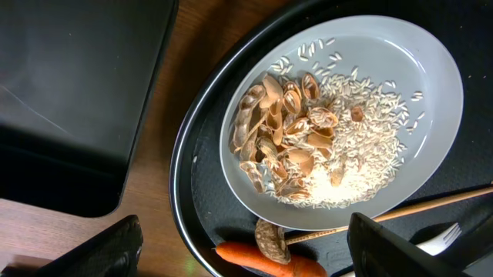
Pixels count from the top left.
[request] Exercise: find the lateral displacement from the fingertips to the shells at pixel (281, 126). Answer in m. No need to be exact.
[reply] right: 0.03 meters
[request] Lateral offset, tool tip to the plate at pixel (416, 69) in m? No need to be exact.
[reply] right: 0.13 meters
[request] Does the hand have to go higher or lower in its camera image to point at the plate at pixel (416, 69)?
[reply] up
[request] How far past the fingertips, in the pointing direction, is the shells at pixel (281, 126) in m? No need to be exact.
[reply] 0.11 meters
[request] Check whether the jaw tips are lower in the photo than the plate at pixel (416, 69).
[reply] yes
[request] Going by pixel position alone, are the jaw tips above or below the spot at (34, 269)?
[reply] above
